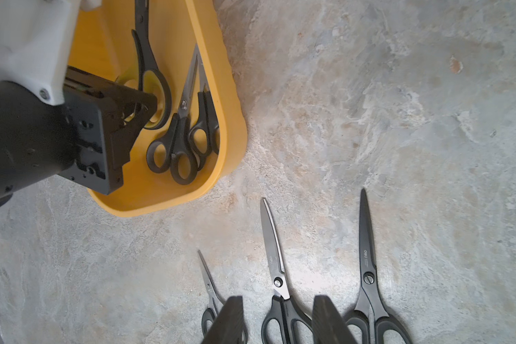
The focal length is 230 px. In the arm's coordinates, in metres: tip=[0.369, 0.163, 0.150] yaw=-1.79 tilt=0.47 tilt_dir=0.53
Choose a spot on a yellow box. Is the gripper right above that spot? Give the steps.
Yellow box: at (104, 45)
Going straight down, the gripper lands at: (326, 210)
Gap right in the image: about -0.252 m
Gap up in the image: about 0.161 m
Image right, in the arm's axes = (cos(yaw), sin(yaw)) = (cos(-1.79), sin(-1.79)) = (-0.217, -0.976)
Image up, in the arm's axes = (-sin(yaw), cos(yaw)) = (0.976, -0.217)
Move = gap right * image right + gap up * image up = -0.252 * (-0.217, -0.976) + 0.161 * (0.976, -0.217) = (0.212, 0.211) m
Goal = tip + move = (0.369, 0.163) + (0.212, 0.211) = (0.581, 0.374) m
Length of the move = sqrt(0.212^2 + 0.211^2) = 0.299 m
Lined up (within 0.02 m)? 0.299 >= 0.02, so no
